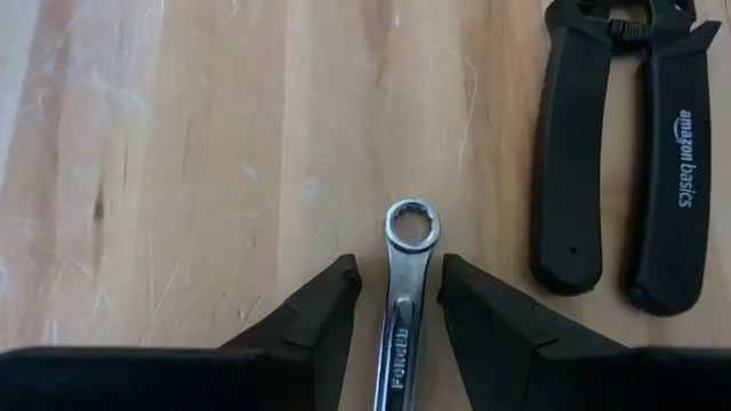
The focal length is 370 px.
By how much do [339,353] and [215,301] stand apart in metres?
0.040

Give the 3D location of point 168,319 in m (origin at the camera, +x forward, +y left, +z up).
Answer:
(0.098, 0.053, -0.029)

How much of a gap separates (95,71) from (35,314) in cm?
7.1

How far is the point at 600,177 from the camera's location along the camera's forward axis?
0.101m

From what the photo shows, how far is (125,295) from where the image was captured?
3.89 inches

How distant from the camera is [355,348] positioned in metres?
0.095

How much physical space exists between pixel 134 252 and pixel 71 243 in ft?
0.060

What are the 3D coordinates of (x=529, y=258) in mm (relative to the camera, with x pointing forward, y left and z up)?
(97, -43, -13)

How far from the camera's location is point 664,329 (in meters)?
0.094

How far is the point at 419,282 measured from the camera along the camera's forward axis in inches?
3.72

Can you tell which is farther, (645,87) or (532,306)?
(645,87)

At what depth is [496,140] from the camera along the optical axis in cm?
10.3

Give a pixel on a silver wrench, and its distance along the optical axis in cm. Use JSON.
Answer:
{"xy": [408, 247], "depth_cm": 9.4}

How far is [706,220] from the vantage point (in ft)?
0.310

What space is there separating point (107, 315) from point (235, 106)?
0.219ft

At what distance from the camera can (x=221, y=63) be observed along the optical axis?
109mm

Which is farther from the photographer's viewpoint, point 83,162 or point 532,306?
point 83,162
